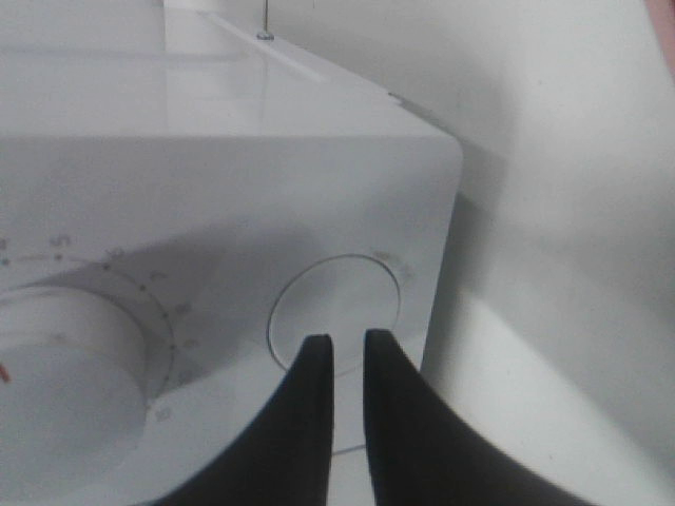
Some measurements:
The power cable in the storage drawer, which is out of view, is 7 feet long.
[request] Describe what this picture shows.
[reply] Two dark gripper fingers are in front of a white appliance that has a numbered knob and a round button on its front.
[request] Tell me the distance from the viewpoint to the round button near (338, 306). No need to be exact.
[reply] That's 13 cm.
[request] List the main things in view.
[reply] White appliance, dial, round button, dark gripper fingers
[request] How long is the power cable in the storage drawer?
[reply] 7 feet
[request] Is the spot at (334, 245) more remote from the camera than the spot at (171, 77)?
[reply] nope
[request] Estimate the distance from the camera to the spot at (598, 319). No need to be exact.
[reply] 11 cm from the camera.
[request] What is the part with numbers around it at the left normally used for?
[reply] It is turned to choose a setting, such as a time or level.
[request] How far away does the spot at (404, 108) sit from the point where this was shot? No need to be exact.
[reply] It's about 18 cm away.
